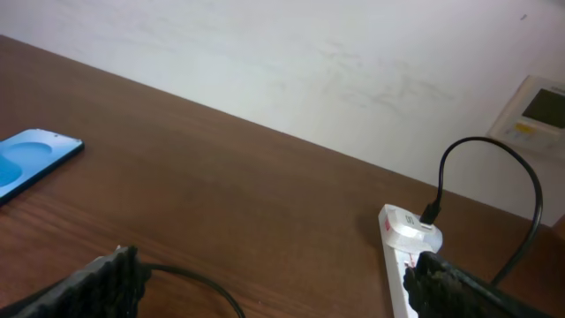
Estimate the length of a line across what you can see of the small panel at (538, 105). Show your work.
Real span ≈ 12.9 cm
Endpoints: (525, 148), (546, 80)
Span in the image = sqrt((546 - 525)^2 + (148 - 80)^2) = 71 px
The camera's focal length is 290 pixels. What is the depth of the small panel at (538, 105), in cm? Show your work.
Distance from the camera = focal length * real span / span in the image = 290 * 12.9 / 71 = 52.7 cm
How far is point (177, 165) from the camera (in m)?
0.421
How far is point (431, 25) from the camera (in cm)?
50.1
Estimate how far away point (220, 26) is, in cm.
56.3
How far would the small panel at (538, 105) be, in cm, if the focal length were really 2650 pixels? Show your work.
Distance from the camera = focal length * real span / span in the image = 2650 * 12.9 / 71 = 481.5 cm
